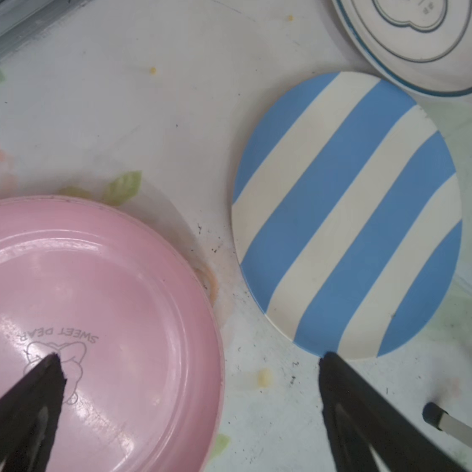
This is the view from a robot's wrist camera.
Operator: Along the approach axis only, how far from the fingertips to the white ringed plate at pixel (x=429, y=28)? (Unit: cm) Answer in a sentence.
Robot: The remaining forward travel before the fingers are even with the white ringed plate at pixel (x=429, y=28) is 21.8 centimeters.
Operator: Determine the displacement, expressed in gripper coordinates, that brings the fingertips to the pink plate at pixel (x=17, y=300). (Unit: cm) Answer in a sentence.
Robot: Move the gripper 10.6 centimeters left, 3.3 centimeters down and 6.7 centimeters forward.
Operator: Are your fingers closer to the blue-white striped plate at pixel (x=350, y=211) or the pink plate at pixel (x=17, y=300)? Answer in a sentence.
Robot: Of the blue-white striped plate at pixel (x=350, y=211) and the pink plate at pixel (x=17, y=300), the one with less distance to the fingertips is the pink plate.
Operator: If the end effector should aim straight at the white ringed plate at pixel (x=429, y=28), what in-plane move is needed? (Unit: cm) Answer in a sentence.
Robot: The gripper is lined up with the white ringed plate at pixel (x=429, y=28) once it moves 20.0 centimeters right and 11.0 centimeters up.
